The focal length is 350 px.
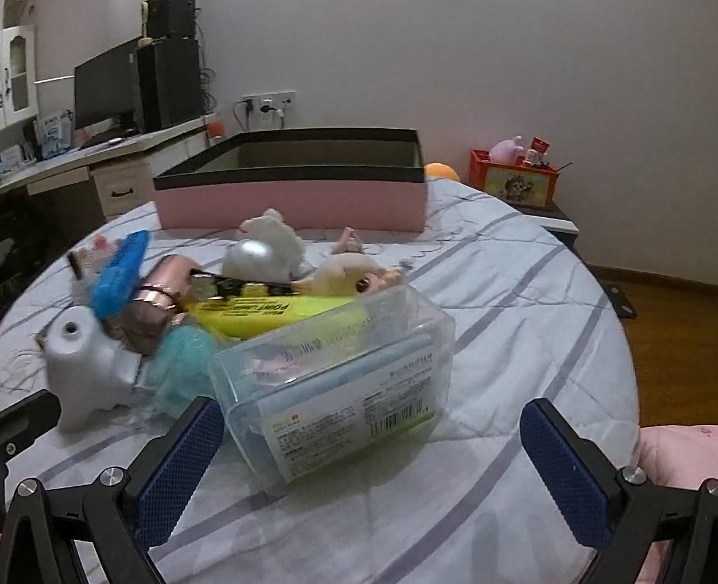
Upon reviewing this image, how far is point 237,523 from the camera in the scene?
0.107 m

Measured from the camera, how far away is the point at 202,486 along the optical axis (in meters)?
0.119

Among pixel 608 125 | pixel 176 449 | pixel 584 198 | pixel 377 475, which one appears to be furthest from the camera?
pixel 584 198

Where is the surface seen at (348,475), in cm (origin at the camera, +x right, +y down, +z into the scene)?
(-0.4, 7.2, 12.7)

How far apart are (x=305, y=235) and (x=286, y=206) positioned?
0.034 meters

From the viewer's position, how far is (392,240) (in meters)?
0.296

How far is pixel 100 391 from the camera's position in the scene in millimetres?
136

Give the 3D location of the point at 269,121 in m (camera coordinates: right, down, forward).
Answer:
(-0.377, -0.714, 1.334)

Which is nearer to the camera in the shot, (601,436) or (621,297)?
(601,436)

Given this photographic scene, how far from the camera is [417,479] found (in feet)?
0.406

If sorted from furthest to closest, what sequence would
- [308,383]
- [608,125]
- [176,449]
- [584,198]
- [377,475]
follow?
1. [584,198]
2. [608,125]
3. [377,475]
4. [308,383]
5. [176,449]

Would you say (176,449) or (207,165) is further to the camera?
(207,165)

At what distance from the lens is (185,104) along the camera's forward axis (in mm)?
1142

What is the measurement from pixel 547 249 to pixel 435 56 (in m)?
1.213

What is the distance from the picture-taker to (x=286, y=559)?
0.315 feet

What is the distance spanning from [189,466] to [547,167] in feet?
4.719

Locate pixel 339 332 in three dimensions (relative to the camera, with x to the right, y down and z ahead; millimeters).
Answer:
(-6, 13, 118)

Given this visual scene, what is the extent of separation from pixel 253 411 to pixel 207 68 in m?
1.638

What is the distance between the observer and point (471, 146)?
1.309 m

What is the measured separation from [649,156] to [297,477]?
1.854 metres

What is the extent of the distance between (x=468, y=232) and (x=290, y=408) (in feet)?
0.831

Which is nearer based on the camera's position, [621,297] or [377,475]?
[377,475]

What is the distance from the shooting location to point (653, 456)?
258mm
